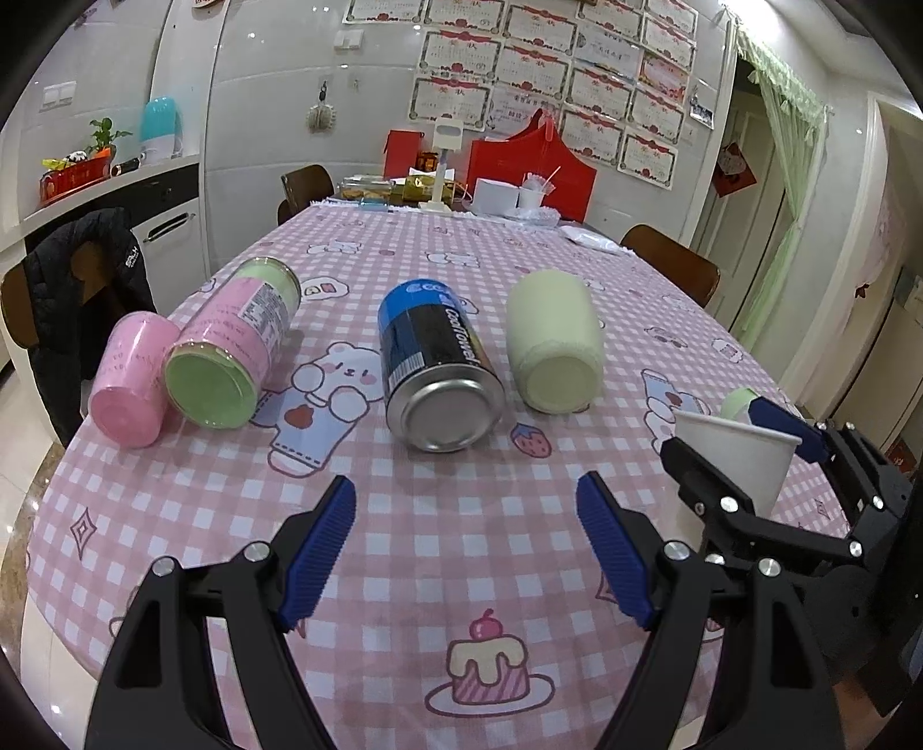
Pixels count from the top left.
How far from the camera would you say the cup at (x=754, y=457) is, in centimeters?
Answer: Roughly 10 cm.
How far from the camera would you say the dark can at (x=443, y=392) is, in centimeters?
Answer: Roughly 17 cm.
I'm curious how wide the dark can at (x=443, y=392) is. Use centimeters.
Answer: Roughly 6 cm.
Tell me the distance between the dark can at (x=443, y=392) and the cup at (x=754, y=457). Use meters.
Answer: Roughly 0.14 m.
